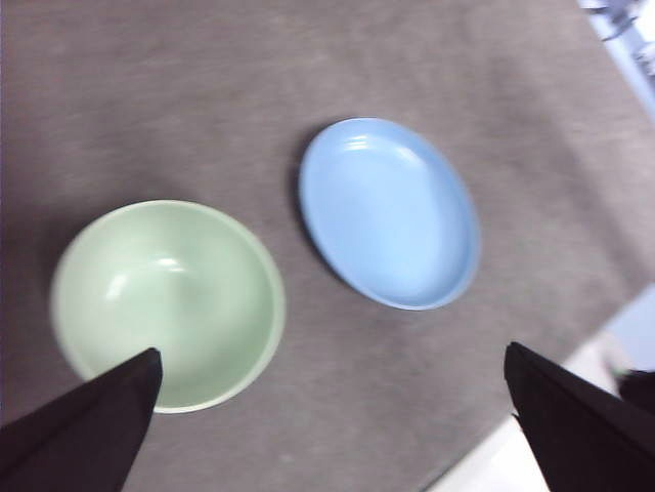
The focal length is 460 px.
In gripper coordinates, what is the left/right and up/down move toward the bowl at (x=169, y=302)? In the tool frame, pointing the fingers straight at the bowl at (x=169, y=302) calls for a shift of 12.5 centimetres to the left and 9.0 centimetres down.
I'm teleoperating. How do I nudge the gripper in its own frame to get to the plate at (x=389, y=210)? Using the gripper's own axes, the move from the fingertips to the plate at (x=389, y=210) is 5.3 centimetres to the right, 5.9 centimetres down and 34.4 centimetres forward.
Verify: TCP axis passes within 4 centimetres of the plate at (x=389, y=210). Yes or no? No
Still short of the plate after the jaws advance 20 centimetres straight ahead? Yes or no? Yes
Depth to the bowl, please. From the viewpoint of this photo, the bowl is 34.7 centimetres away.
